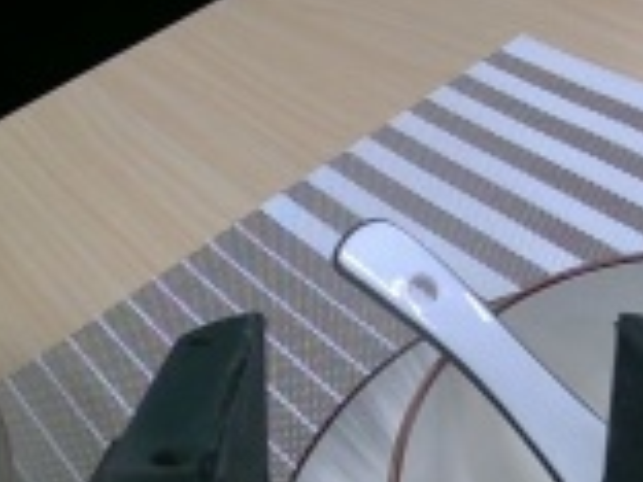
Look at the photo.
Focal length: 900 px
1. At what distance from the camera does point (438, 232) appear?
Approx. 325 millimetres.
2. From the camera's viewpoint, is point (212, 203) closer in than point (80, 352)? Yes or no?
No.
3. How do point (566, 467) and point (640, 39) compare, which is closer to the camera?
Point (566, 467).
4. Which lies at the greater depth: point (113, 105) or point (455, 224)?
Point (113, 105).
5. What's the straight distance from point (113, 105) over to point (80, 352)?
Approx. 161 millimetres.
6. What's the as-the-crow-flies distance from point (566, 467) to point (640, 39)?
Approx. 267 millimetres.
